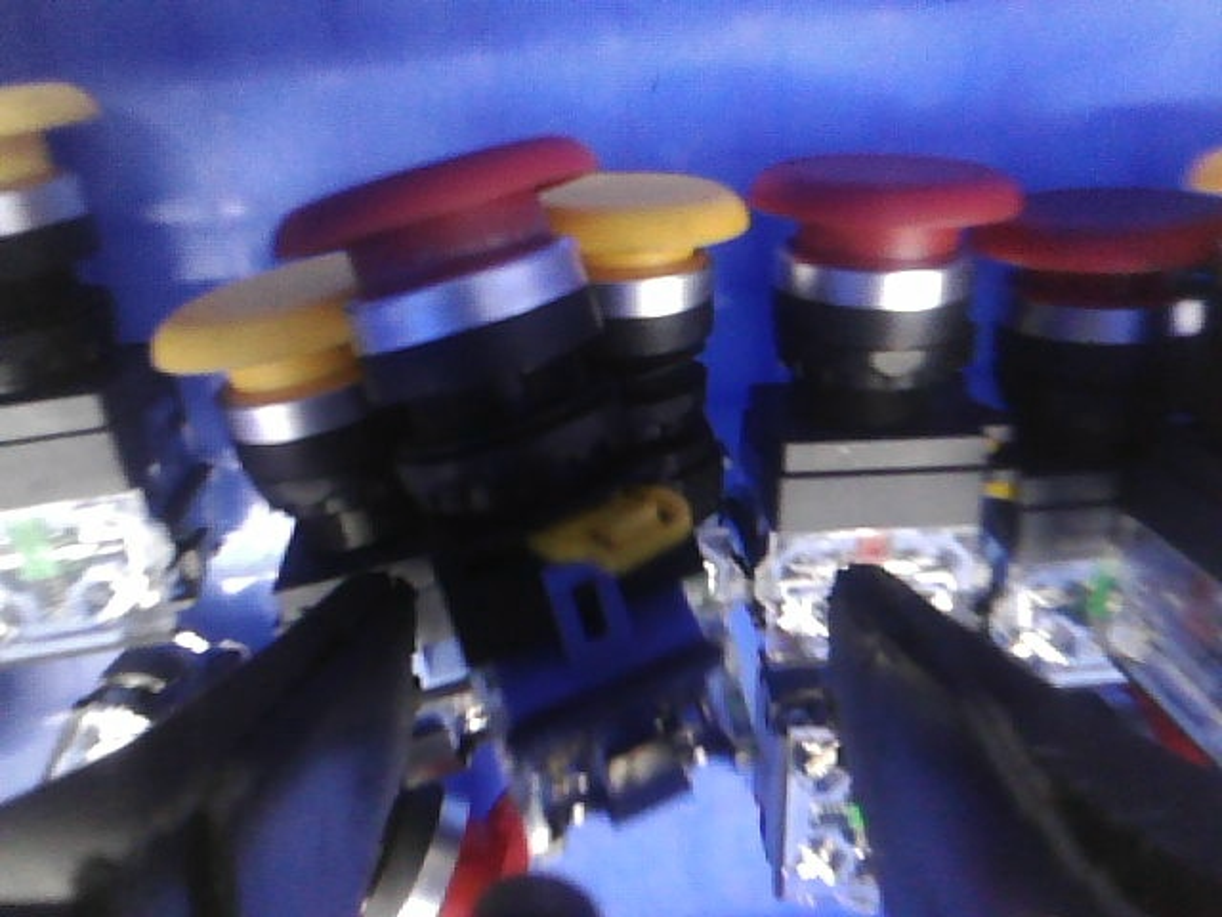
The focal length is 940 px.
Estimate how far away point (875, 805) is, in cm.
9.9
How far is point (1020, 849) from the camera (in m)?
0.073
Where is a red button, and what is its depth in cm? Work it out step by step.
Location: (875, 211)
Edges: (762, 212), (1016, 212)
Apparent size = 1016 - 762 = 254 px
True size: about 3.4 cm
Distance = focal length * true size / apparent size = 940 * 3.4 / 254 = 12.6 cm
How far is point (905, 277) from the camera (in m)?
0.130
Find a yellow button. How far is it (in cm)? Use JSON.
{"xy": [638, 224], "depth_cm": 12.3}
